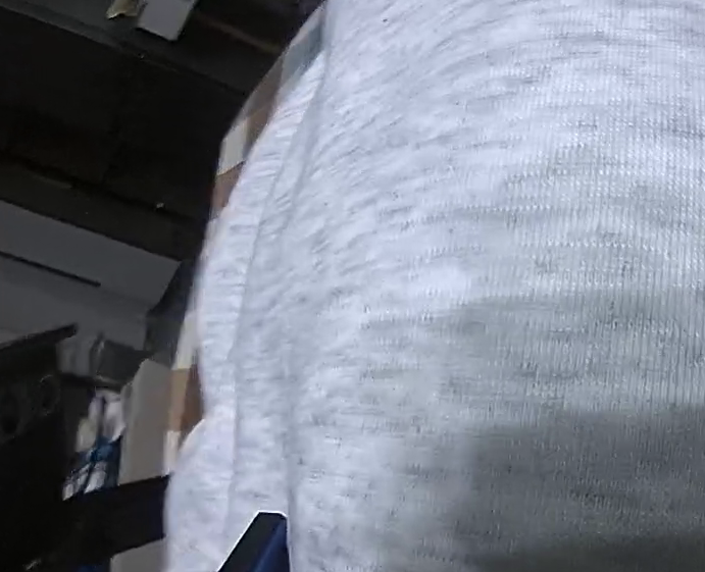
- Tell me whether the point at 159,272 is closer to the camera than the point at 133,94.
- nope
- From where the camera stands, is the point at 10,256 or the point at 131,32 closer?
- The closer one is the point at 131,32.
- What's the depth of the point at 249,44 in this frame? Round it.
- Around 200 cm.
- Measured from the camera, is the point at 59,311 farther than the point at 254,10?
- yep
